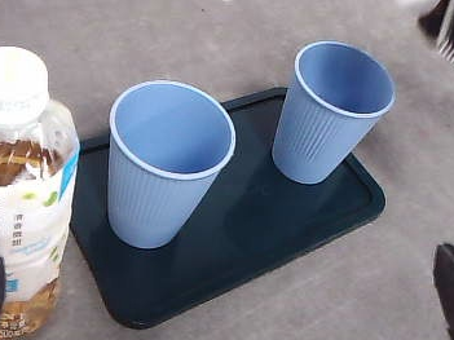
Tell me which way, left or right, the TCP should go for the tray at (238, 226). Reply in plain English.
From the hand's current position, the tray at (238, 226) is to the right.
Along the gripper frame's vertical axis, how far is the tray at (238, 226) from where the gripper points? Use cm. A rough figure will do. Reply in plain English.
In the gripper frame, the vertical correction needed to align with the tray at (238, 226) is 18 cm down.
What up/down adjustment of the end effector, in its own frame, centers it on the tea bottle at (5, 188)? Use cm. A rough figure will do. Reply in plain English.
For the arm to point straight at the tea bottle at (5, 188), its up/down shift in the gripper's frame is 5 cm down.
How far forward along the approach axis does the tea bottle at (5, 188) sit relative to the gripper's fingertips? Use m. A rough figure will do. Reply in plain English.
The fingertips would draw level with the tea bottle at (5, 188) after a forward move of 0.13 m.
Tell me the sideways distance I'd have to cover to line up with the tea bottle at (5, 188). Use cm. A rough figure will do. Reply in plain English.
Laterally, the tea bottle at (5, 188) lies away from the gripper tips by 10 cm left.
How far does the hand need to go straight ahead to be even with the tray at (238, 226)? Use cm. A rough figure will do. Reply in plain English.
Along the gripper's pointing direction, the tray at (238, 226) lies ahead of the fingertips by 32 cm.
